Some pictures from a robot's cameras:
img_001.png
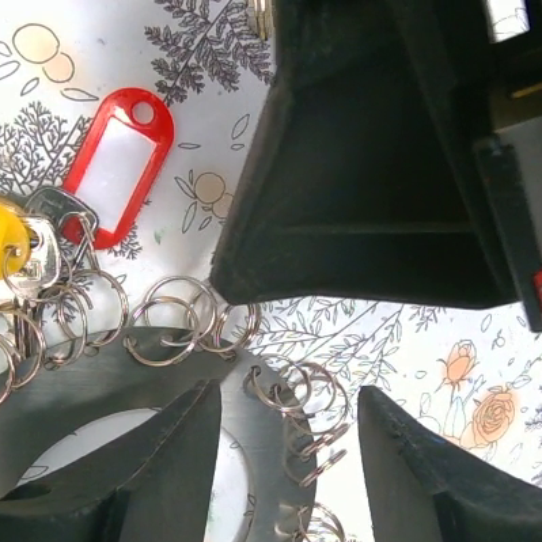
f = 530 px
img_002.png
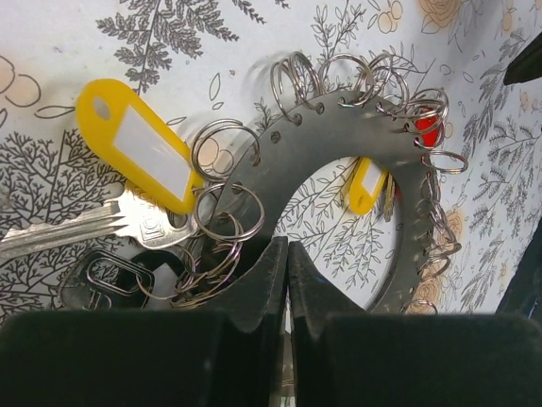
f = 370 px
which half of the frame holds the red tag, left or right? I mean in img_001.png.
Left.

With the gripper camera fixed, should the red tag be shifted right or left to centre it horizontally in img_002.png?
Left.

